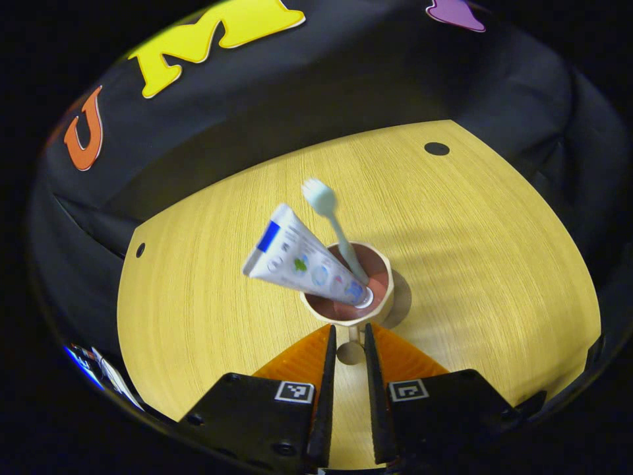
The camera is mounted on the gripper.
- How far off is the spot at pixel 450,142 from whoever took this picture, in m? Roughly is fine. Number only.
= 0.31
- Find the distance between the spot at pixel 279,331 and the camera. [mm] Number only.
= 247
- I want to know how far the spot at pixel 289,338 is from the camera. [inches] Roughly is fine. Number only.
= 9
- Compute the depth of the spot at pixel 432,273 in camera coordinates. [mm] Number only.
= 219
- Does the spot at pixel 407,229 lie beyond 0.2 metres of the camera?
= Yes
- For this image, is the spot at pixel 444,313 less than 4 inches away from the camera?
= No
